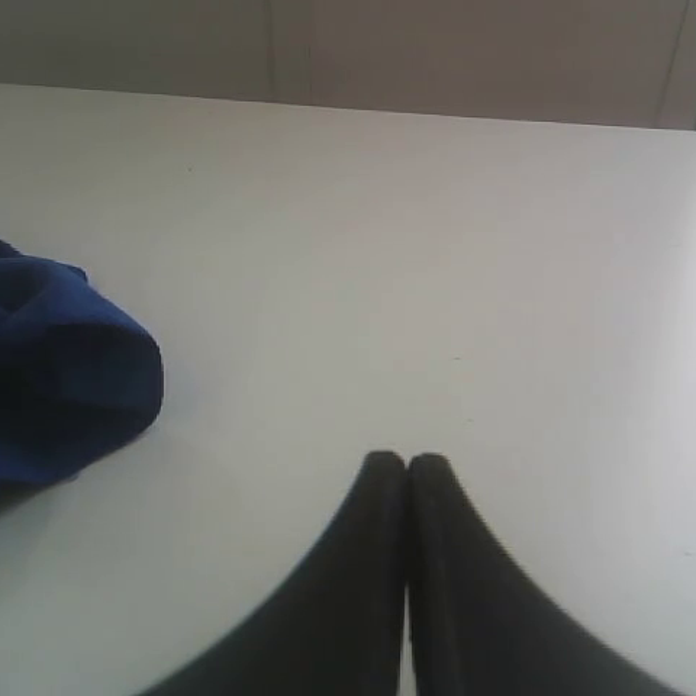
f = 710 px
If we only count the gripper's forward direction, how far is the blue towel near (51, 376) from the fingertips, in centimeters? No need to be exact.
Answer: Roughly 20 cm
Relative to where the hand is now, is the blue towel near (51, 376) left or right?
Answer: Left
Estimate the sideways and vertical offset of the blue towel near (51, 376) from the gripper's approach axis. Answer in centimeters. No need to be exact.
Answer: 16 cm left, then 7 cm down
